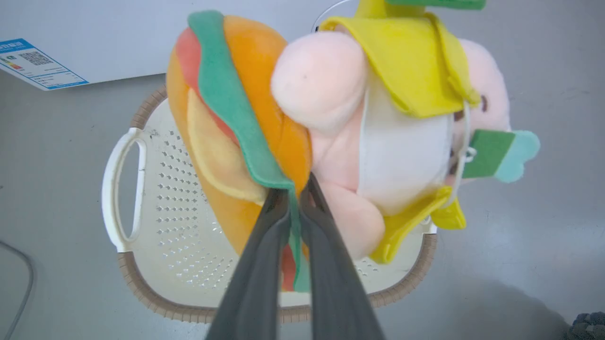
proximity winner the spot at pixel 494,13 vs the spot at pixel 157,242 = the spot at pixel 157,242
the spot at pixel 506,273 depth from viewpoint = 36.6 cm
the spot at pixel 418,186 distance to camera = 9.3 cm
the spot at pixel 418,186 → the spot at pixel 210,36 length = 10.2 cm
